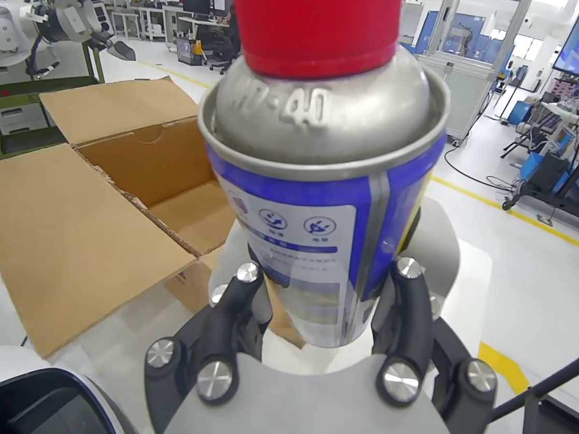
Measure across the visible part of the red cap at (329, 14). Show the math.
True size ≈ 3.2 cm
Edges: (238, 14), (400, 14)
Apparent size = 400 - 238 = 162 px
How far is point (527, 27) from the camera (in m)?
4.15
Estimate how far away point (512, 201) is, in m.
1.93
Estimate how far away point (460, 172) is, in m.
2.47
